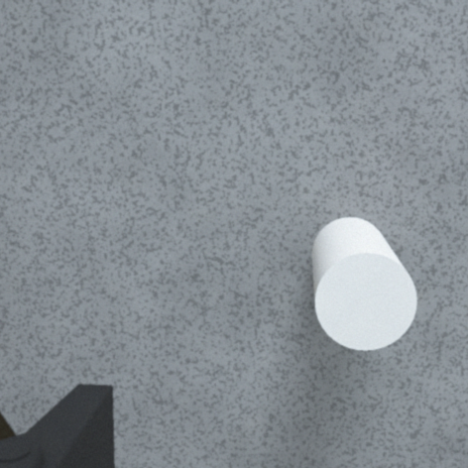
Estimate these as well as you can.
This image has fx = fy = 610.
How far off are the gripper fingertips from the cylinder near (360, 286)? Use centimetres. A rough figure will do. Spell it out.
eleven centimetres

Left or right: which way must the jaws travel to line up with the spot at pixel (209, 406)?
left

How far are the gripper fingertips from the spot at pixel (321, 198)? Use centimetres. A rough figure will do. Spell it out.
nineteen centimetres

